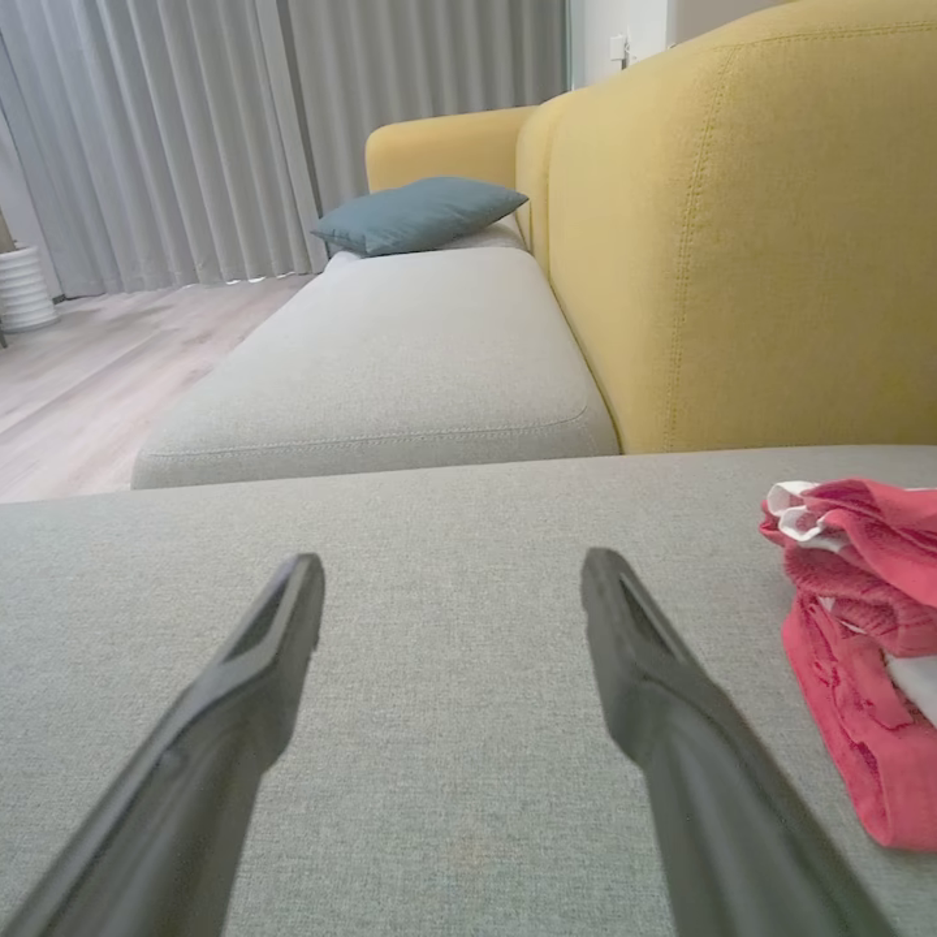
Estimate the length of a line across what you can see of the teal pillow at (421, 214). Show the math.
Real span ≈ 53.0 cm
Edges: (327, 241), (512, 190)
Span in pixels = √((512 − 327)² + (241 − 190)²) = 192 px
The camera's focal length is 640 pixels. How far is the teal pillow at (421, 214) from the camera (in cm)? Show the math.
Depth = focal length × real span ÷ span in pixels = 640 × 53.0 ÷ 192 = 176.7 cm
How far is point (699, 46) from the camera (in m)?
0.543
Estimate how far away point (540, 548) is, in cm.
38.4
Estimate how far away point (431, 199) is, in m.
1.726
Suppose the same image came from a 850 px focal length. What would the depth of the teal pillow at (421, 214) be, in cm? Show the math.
Depth = focal length × real span ÷ span in pixels = 850 × 53.0 ÷ 192 = 234.6 cm
